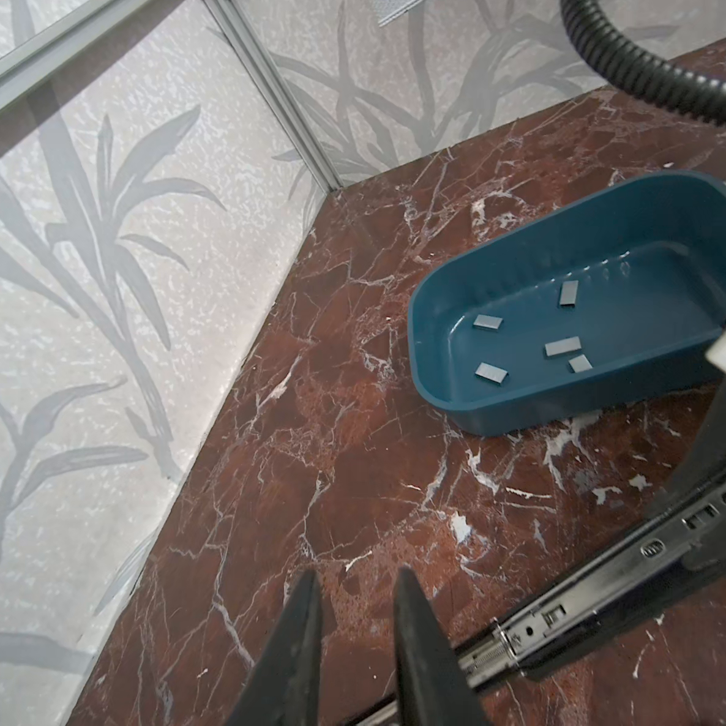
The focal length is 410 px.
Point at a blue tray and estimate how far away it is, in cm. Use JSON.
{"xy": [659, 245], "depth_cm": 35.7}
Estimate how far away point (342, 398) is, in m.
0.467
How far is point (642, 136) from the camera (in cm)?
45.6
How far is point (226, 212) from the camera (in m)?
0.673
